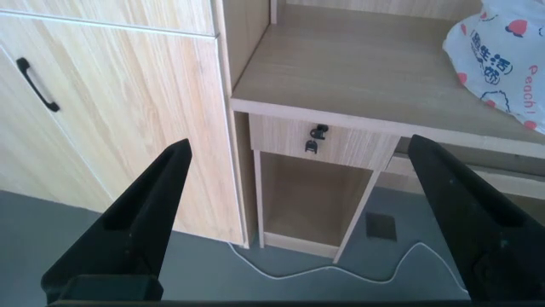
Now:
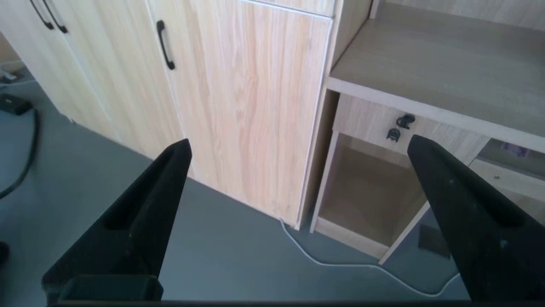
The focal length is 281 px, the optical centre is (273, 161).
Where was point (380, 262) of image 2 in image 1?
[334, 261]
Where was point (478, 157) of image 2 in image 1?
[396, 154]
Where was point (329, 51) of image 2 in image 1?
[224, 71]
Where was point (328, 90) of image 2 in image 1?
[235, 112]
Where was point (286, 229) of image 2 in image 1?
[236, 250]
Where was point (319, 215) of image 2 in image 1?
[265, 230]
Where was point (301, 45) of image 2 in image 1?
[191, 69]
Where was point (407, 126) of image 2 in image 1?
[322, 137]
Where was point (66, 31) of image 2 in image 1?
out of view
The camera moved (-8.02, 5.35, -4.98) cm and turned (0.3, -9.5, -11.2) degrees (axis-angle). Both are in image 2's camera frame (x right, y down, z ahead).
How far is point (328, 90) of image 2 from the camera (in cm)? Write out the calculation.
In image 1: (235, 112)
Lens distortion: small
Corrected for the turn = (235, 112) rotated by (-0.3, 9.5, 11.2) degrees = (292, 112)
Disparity in x = 292 - 328 = -36 px
Pixels from centre = 292 - 273 = 19 px
Depth = (focal length * move right - pixels from centre * move ahead) / disparity = (281 * (-8.02) - 19 * (-4.98)) / (-36) = (-2253.62 - (-94.62)) / (-36) = -2159 / (-36) = 60.0 cm
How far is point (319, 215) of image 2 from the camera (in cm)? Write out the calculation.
In image 1: (265, 230)
Lens distortion: small
Corrected for the turn = (265, 230) rotated by (-0.3, 9.5, 11.2) degrees = (298, 234)
Disparity in x = 298 - 319 = -21 px
Pixels from centre = 298 - 273 = 25 px
Depth = (focal length * move right - pixels from centre * move ahead) / disparity = (281 * (-8.02) - 25 * (-4.98)) / (-21) = (-2253.62 - (-124.5)) / (-21) = -2129.12 / (-21) = 101.4 cm
